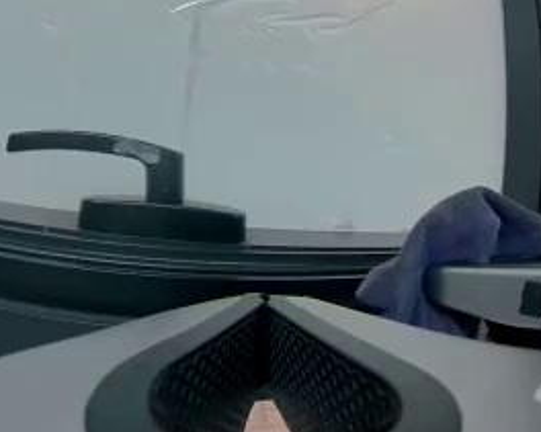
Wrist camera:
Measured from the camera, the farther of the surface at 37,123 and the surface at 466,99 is the surface at 466,99.
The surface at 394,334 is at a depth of 8.7 cm.
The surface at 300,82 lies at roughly 25.8 cm from the camera.
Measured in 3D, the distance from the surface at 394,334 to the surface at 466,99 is 34.3 cm.
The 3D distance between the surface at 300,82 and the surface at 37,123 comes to 23.1 cm.
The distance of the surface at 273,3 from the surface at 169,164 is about 17.8 cm.
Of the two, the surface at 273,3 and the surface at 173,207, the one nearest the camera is the surface at 173,207.
